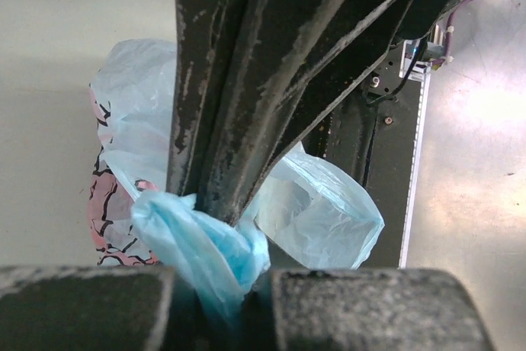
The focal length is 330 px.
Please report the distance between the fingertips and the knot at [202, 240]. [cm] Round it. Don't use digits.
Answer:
Eight centimetres
